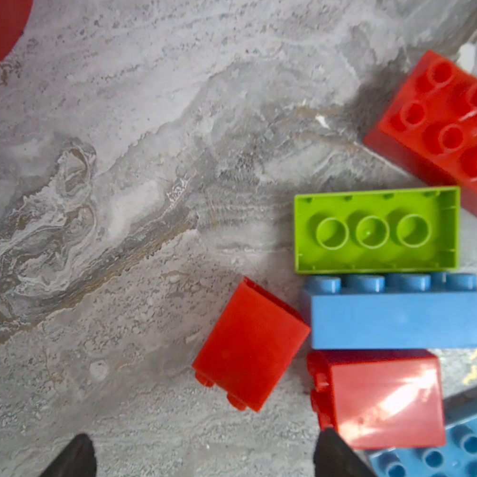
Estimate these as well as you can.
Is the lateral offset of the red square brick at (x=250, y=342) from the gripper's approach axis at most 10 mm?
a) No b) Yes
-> a
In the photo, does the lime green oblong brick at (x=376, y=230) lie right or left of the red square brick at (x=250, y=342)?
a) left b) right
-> b
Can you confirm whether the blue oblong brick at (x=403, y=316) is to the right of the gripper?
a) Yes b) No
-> a
